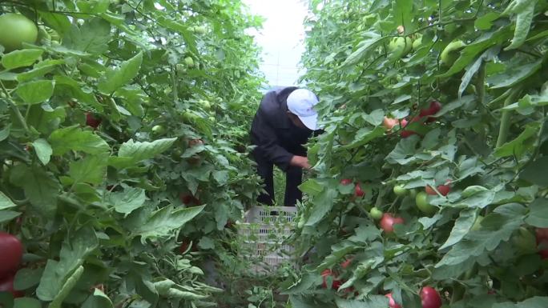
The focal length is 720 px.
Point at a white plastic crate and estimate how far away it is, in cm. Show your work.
Position in the image: (267, 237)
Edge pixels: (259, 272), (273, 206)
Span in the image = √((273 - 259)² + (272 - 206)²) = 67 px
Actual span ≈ 41.8 cm
Distance = focal length × actual span / span in the image = 720 × 41.8 / 67 = 449.2 cm
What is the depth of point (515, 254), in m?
2.725
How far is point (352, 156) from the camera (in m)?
3.371
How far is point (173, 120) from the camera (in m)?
3.872
